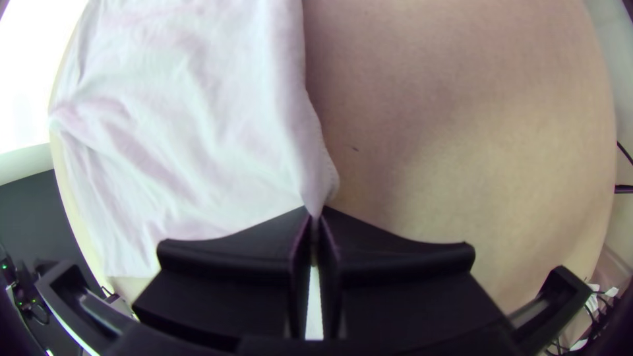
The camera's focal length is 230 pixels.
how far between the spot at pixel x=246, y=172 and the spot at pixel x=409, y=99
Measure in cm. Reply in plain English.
It comes to 11.1 centimeters.
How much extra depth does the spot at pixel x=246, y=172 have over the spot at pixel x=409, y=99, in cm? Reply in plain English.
Around 2.8 centimeters deeper.
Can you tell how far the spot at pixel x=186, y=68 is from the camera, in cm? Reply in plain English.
I'd say 14.6 centimeters.
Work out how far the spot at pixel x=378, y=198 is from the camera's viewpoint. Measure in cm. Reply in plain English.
Its depth is about 13.0 centimeters.
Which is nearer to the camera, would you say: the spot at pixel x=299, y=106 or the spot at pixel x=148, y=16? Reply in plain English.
The spot at pixel x=299, y=106 is closest.
